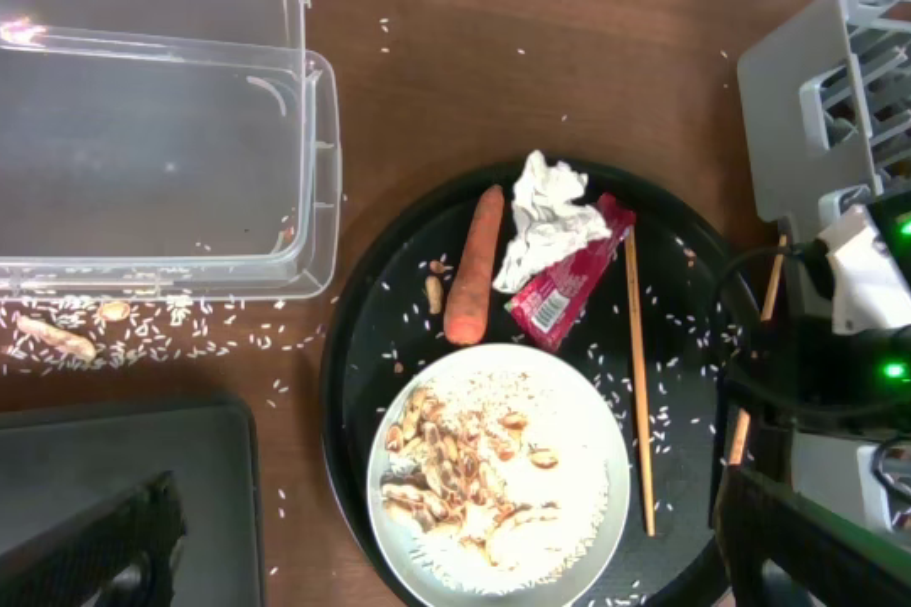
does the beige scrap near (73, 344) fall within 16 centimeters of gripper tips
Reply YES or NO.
NO

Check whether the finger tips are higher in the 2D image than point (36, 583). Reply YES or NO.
YES

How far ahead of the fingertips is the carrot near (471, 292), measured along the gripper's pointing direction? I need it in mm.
278 millimeters

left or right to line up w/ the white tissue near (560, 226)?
Right

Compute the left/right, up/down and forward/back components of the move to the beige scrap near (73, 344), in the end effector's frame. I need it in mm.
248 millimeters to the left, 107 millimeters down and 234 millimeters forward

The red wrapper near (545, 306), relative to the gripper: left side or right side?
Right

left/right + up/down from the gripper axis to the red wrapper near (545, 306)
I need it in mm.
69 millimeters to the right and 112 millimeters down

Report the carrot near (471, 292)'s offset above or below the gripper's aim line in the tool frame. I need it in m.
0.090 meters down

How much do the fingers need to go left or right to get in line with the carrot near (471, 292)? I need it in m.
0.012 meters to the right

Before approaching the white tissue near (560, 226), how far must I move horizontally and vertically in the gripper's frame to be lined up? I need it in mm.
79 millimeters to the right and 55 millimeters down

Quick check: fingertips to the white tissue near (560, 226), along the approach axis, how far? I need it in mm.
321 millimeters

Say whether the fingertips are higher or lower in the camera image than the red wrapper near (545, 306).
Lower

